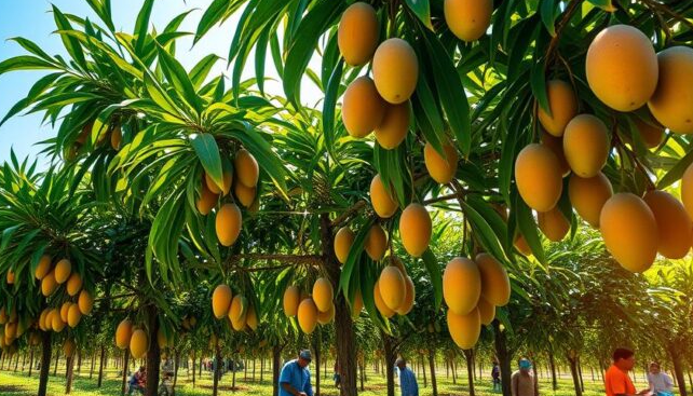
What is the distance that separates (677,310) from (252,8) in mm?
13192

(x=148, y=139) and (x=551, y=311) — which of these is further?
(x=551, y=311)

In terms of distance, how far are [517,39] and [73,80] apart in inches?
89.5

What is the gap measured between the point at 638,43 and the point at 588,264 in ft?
27.6

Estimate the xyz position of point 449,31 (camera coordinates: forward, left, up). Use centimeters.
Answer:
(138, -29, 48)

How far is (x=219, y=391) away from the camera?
19229mm

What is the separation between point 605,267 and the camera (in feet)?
27.9

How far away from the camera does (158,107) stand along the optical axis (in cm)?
200

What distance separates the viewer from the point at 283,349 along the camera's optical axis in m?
16.8

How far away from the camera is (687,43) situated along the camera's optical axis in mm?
1272

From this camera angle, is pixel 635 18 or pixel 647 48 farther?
pixel 635 18

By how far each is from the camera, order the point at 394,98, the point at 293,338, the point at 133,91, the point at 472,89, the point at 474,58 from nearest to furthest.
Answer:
1. the point at 394,98
2. the point at 474,58
3. the point at 472,89
4. the point at 133,91
5. the point at 293,338

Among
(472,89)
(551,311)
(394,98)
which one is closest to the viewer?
(394,98)

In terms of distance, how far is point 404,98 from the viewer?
1029 millimetres

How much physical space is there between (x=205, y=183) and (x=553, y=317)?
318 inches

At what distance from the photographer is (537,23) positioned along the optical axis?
46.2 inches

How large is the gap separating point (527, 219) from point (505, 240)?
463mm

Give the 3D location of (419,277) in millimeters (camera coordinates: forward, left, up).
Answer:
(7015, -1027, -1198)

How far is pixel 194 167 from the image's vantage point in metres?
2.04

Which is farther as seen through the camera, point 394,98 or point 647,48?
point 394,98

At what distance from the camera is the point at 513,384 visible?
8433 mm

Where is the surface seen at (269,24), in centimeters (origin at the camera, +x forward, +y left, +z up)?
(131, 23, 51)

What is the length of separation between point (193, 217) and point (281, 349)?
13.8 m
